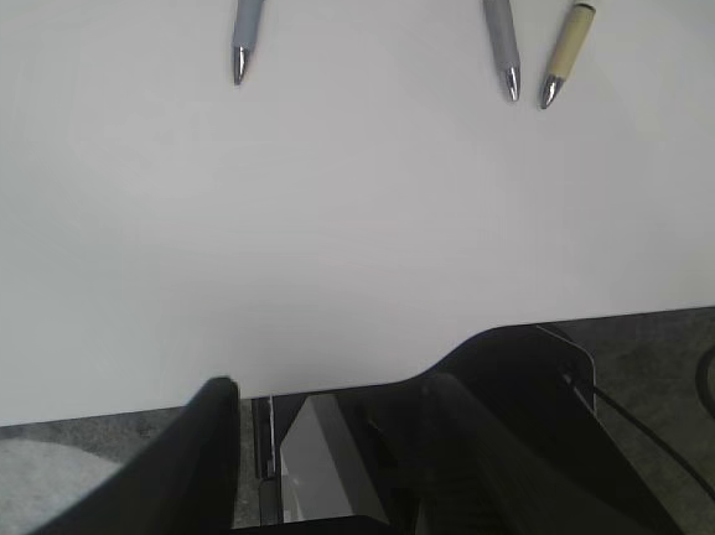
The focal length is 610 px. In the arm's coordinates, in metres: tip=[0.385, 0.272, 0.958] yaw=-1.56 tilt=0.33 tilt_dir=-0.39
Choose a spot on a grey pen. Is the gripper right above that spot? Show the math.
Grey pen: pixel (245, 29)
Going straight down, the gripper lands at: (275, 299)
Offset right in the image ≈ -0.015 m
Offset up in the image ≈ 0.130 m
Image right, in the arm's axes = (cos(yaw), sin(yaw)) = (cos(-1.56), sin(-1.56)) = (0.011, -1.000)
Image up, in the arm's axes = (-sin(yaw), cos(yaw)) = (1.000, 0.011)
Move = offset right × image right + offset up × image up = -0.015 × (0.011, -1.000) + 0.130 × (1.000, 0.011) = (0.130, 0.016) m
Target = tip + move = (0.385, 0.272) + (0.130, 0.016) = (0.515, 0.288) m
Length of the move = √(0.130² + 0.016²) = 0.131 m
Lined up (within 0.02 m)? 0.131 ≥ 0.02, so no
